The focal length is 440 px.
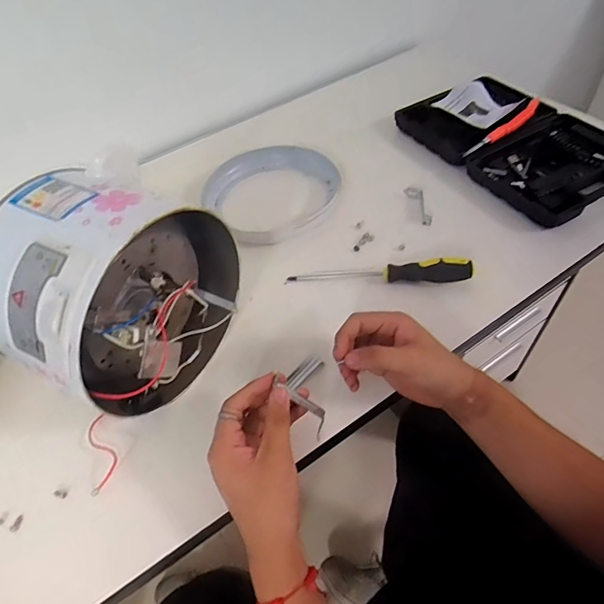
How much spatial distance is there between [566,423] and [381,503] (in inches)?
22.05

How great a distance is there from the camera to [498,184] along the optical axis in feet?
1.979

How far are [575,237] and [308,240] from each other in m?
0.363

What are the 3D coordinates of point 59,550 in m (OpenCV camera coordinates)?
(-0.227, 0.232, 0.409)

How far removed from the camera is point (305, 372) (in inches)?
18.66

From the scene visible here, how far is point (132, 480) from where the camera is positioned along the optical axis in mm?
435

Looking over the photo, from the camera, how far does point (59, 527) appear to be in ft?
1.362

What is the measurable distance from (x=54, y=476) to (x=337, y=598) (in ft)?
2.291

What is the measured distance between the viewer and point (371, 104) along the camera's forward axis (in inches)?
28.86

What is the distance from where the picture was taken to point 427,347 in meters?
0.414

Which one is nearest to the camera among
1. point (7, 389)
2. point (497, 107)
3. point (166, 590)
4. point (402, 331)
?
point (402, 331)

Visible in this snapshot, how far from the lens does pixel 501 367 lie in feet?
3.493

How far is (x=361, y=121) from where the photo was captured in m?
0.738

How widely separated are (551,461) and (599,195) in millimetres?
419

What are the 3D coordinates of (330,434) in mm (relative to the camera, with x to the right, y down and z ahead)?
(31, 141, 463)

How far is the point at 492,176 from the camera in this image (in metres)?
0.616

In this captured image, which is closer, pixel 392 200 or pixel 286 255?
pixel 286 255

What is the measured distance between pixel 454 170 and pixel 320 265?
0.834ft

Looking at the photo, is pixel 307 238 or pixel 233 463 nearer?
pixel 233 463

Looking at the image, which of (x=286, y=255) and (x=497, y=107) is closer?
(x=286, y=255)

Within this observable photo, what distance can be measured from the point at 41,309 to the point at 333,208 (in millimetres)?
393

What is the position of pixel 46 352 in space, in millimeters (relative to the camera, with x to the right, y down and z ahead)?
(-200, 40, 341)

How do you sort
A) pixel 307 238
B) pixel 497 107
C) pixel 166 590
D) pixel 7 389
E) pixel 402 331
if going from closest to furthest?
pixel 402 331 < pixel 7 389 < pixel 307 238 < pixel 497 107 < pixel 166 590
